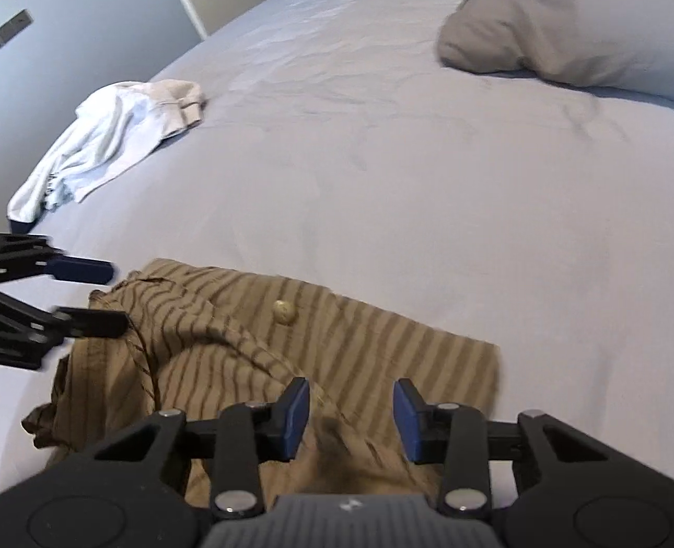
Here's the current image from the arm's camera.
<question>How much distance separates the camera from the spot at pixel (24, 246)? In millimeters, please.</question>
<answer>Close to 212 millimeters.</answer>
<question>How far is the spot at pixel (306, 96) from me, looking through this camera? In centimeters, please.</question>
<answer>50.7 centimeters.</answer>
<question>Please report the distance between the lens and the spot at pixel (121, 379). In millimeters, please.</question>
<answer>It's 221 millimeters away.</answer>
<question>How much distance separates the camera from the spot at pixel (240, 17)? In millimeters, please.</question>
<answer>About 1148 millimeters.</answer>
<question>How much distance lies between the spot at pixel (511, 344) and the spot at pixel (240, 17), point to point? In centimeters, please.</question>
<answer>Roughly 140.8 centimeters in a straight line.</answer>
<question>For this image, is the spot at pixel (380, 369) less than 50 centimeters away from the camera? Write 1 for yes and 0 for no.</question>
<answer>1</answer>
